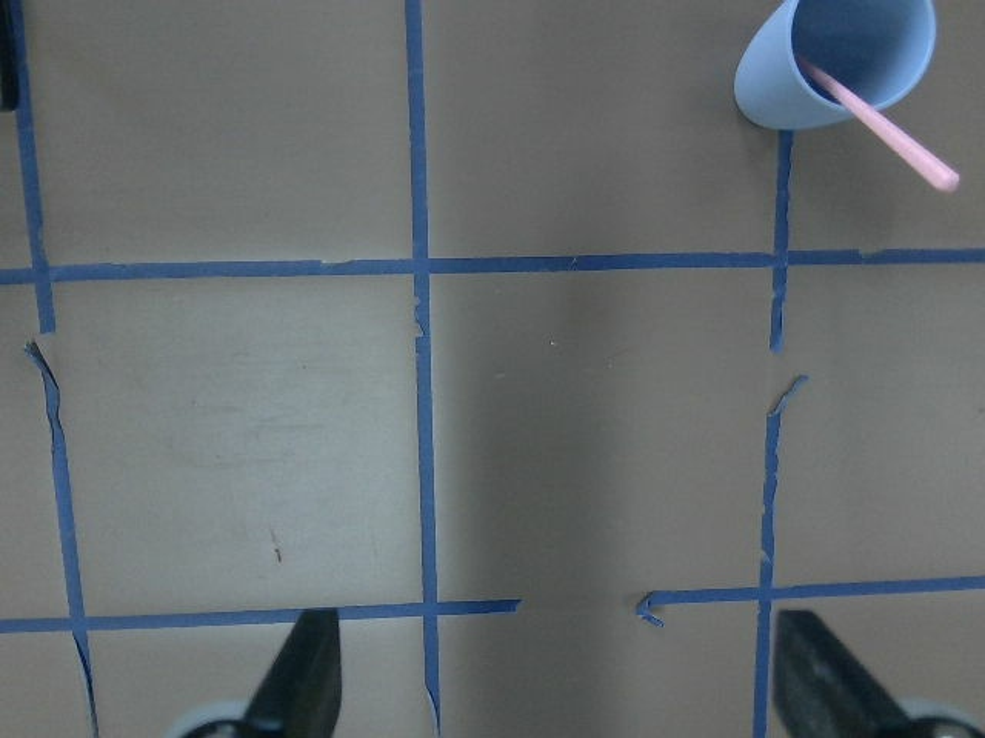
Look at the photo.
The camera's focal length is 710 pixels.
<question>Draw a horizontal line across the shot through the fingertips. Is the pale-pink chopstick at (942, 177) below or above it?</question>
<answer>Above</answer>
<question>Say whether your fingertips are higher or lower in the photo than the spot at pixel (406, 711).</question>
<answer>Higher</answer>
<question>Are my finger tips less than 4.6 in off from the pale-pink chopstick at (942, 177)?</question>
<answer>No</answer>
